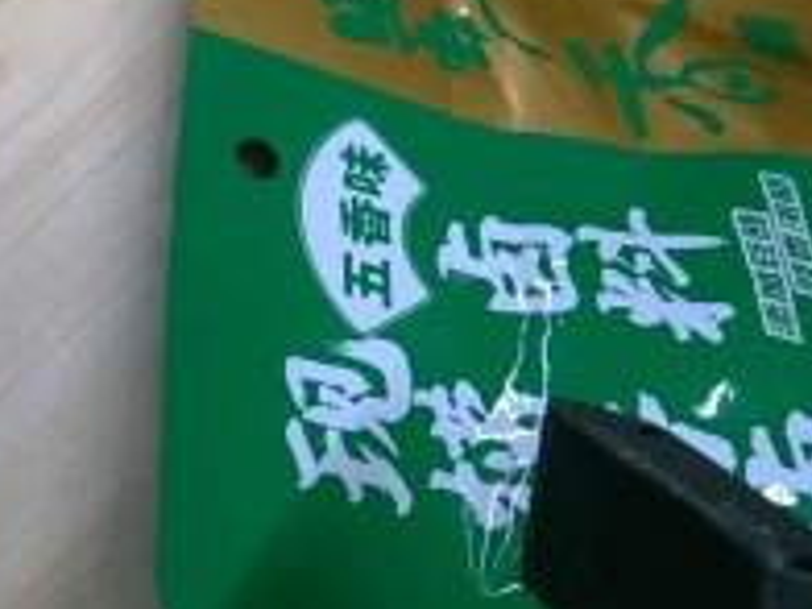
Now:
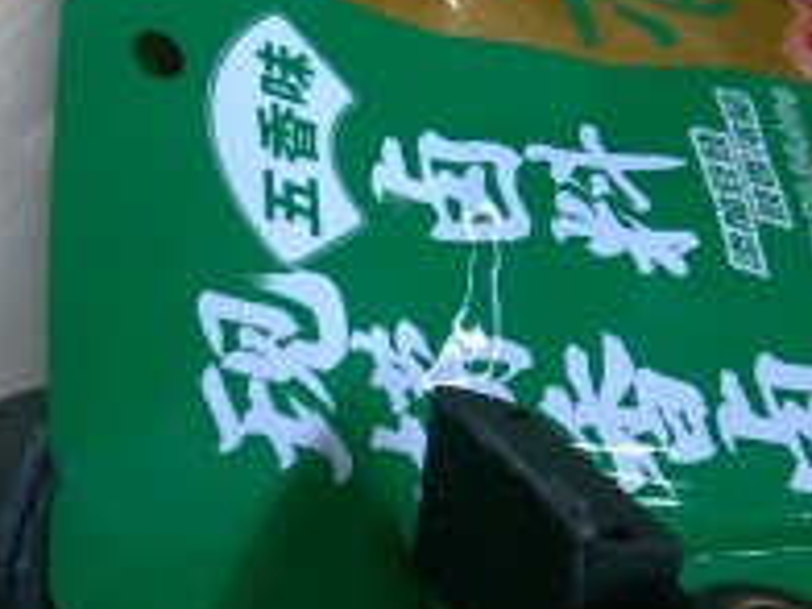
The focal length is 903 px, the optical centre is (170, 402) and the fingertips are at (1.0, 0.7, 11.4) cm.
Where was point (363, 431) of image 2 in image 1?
[423, 473]
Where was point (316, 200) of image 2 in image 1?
[388, 278]
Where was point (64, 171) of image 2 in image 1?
[180, 247]
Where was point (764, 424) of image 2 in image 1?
[791, 475]
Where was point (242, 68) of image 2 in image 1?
[328, 167]
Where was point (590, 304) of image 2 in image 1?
[630, 367]
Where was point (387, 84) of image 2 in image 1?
[454, 176]
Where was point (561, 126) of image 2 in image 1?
[611, 209]
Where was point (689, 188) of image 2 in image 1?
[728, 264]
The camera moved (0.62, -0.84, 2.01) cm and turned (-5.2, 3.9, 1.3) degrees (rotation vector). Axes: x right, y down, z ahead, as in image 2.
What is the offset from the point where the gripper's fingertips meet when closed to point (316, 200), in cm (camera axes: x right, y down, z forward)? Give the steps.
Match in image 1: (388, 278)
Lens distortion: small
With the camera's turn undone = (388, 278) rotated by (5.2, -3.9, -1.3) degrees = (323, 191)
Shift in y = 191 - 200 = -9 px, too small to triangulate
Depth ~ 12.0 cm
Right of the camera = (x - centre x) * depth / focal length = (316 - 170) * 12.0 / 903 = 1.9 cm
Down from the camera = (y - centre y) * depth / focal length = (200 - 402) * 12.0 / 903 = -2.7 cm
Offset = (right, down, depth) - fingertips = (1.9, -2.7, 12.0) - (1.0, 0.7, 11.4) = (0.9, -3.4, 0.6) cm
Is that point where the fingertips would close? no
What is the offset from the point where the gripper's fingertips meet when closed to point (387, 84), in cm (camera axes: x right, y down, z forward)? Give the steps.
Match in image 1: (454, 176)
Lens distortion: small
With the camera's turn undone = (454, 176) rotated by (5.2, -3.9, -1.3) degrees = (388, 86)
Shift in y = 86 - 84 = 2 px, too small to triangulate
Depth ~ 13.8 cm
Right of the camera = (x - centre x) * depth / focal length = (387 - 170) * 13.8 / 903 = 3.3 cm
Down from the camera = (y - centre y) * depth / focal length = (84 - 402) * 13.8 / 903 = -4.9 cm
Offset = (right, down, depth) - fingertips = (3.3, -4.9, 13.8) - (1.0, 0.7, 11.4) = (2.3, -5.6, 2.4) cm
Is that point where the fingertips would close? no
